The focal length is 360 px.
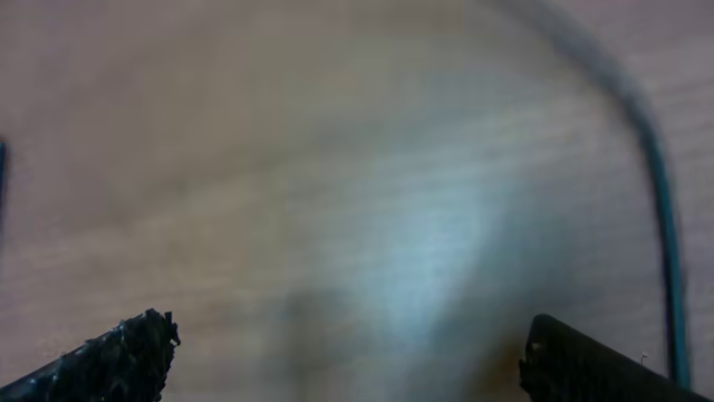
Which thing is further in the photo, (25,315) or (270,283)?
(25,315)

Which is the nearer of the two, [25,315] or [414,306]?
[414,306]

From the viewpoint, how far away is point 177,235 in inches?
7.11

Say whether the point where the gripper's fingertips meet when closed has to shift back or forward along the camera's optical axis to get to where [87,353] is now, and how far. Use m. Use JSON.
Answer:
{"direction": "back", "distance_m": 0.027}

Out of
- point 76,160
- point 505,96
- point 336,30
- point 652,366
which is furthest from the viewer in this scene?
point 76,160

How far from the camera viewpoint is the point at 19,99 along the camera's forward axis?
9.53 inches

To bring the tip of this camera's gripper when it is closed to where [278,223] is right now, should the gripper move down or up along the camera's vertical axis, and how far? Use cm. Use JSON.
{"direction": "up", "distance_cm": 2.4}

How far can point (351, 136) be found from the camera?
16.7 cm

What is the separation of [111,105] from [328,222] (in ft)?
0.53

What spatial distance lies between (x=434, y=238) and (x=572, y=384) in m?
0.07

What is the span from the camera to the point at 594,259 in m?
0.13

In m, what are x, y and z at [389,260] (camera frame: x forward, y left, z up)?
(0.148, -0.015, -0.025)

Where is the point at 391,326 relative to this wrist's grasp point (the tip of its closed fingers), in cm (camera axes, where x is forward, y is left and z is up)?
(4.7, -1.5, -1.5)

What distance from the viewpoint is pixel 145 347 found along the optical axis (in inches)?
3.24

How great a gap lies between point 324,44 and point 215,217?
0.10 m

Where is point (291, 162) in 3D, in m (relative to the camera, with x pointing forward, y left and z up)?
(0.172, 0.029, 0.018)

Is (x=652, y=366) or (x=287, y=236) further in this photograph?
(x=287, y=236)

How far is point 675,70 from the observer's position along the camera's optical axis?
13.6 centimetres

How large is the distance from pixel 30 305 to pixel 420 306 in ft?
0.69

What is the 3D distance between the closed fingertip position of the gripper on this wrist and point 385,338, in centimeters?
5.2

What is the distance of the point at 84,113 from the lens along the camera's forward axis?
22.1 cm

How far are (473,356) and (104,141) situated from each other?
225mm

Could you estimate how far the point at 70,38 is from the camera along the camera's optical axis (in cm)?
24.3

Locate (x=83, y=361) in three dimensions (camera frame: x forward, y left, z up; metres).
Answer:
(0.065, 0.049, -0.029)

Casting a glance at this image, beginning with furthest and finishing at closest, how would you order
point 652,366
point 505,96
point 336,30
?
point 336,30 → point 505,96 → point 652,366

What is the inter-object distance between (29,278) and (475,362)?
23.7 cm

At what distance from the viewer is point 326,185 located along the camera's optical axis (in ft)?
0.54
